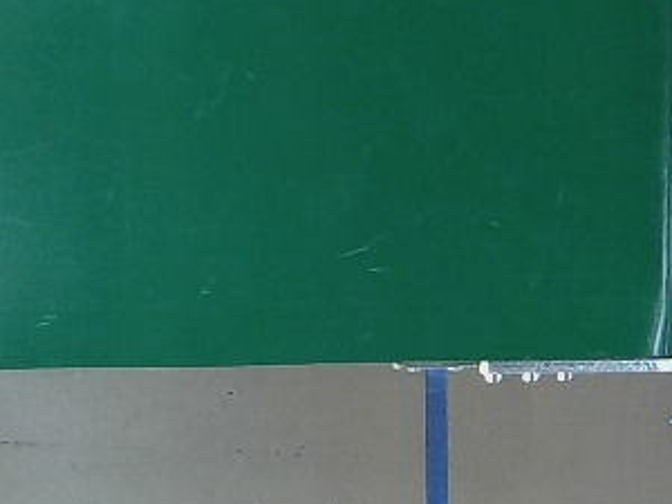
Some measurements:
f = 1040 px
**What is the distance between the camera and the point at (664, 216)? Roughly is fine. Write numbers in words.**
three hundred ninety-two millimetres

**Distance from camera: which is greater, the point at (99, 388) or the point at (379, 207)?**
the point at (99, 388)

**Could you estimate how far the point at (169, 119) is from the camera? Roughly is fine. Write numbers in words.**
three hundred eighty-nine millimetres

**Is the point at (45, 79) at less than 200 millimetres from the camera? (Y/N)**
N

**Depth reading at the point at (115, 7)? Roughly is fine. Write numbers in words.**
three hundred eighty-five millimetres

